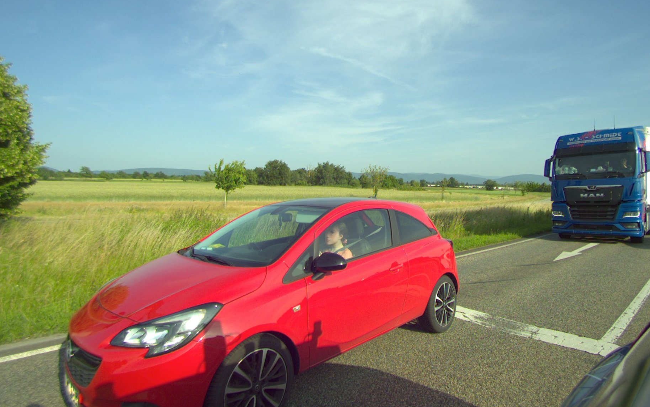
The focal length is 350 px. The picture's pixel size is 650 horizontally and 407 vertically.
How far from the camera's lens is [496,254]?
30.4ft

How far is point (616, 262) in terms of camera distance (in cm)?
825

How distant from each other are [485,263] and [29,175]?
46.3ft

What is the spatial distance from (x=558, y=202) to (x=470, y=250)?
5204 millimetres

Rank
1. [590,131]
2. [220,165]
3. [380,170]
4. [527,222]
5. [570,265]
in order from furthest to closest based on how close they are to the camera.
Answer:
[380,170] > [220,165] > [527,222] > [590,131] > [570,265]

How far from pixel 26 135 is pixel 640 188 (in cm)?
2084

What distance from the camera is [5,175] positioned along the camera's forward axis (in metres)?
10.6

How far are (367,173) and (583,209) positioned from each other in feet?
88.4

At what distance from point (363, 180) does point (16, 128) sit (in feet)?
103

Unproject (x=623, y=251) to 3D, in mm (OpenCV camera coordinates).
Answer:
(8032, 1245, 9788)

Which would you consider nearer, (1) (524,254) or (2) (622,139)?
(1) (524,254)

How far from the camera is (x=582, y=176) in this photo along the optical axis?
12202 millimetres

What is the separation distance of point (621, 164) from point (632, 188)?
124 cm

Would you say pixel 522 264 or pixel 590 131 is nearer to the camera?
pixel 522 264

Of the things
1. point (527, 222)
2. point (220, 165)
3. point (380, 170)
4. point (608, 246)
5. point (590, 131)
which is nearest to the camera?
point (608, 246)

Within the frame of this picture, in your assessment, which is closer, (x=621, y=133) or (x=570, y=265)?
(x=570, y=265)

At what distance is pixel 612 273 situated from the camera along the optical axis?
23.0 ft

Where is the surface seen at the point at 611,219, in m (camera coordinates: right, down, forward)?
(9.22, 0.49, 11.70)

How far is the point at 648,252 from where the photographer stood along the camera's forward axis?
9616mm

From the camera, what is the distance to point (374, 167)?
37967 millimetres

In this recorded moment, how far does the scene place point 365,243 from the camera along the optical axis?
4656mm

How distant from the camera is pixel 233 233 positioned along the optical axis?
11.8 feet

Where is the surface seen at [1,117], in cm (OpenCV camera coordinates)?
(-995, -255, 1050)
